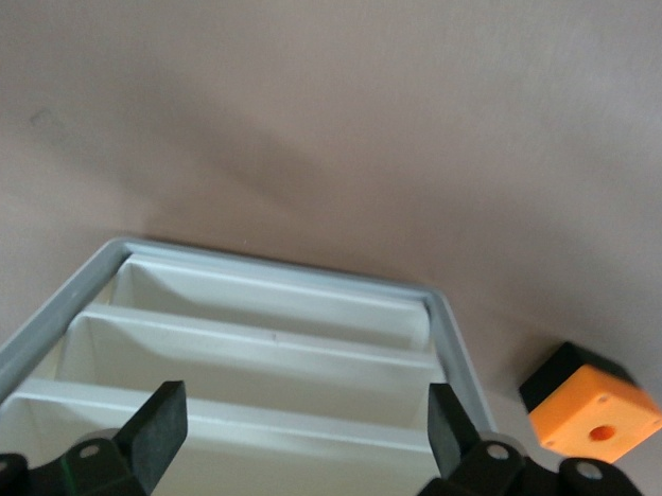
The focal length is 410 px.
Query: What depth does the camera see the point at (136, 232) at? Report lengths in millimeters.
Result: 352 millimeters from the camera.
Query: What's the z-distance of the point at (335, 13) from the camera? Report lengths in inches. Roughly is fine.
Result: The depth is 10 inches.
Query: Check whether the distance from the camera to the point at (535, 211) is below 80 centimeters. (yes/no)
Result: Yes
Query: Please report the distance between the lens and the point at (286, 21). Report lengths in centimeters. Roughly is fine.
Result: It's roughly 27 centimeters from the lens.
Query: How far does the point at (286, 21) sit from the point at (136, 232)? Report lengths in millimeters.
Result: ~210 millimeters
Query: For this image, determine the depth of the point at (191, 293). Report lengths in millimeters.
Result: Estimated at 343 millimeters.
